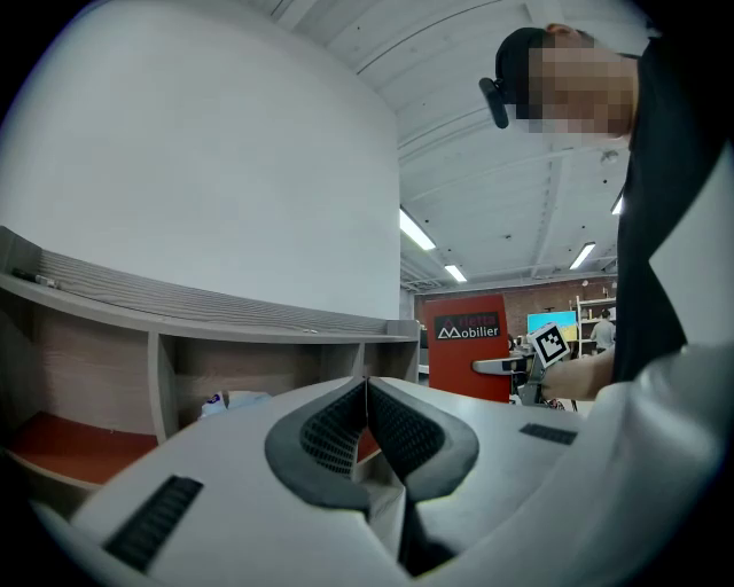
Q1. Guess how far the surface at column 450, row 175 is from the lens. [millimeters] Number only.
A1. 1609

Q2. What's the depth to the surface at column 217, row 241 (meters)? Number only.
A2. 0.253

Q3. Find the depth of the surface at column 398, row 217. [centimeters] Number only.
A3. 76.9

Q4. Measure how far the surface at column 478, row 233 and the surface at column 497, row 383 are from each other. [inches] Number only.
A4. 121.9

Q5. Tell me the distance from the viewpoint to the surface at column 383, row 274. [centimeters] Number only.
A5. 63.3

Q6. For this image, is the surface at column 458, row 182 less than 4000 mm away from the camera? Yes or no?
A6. yes

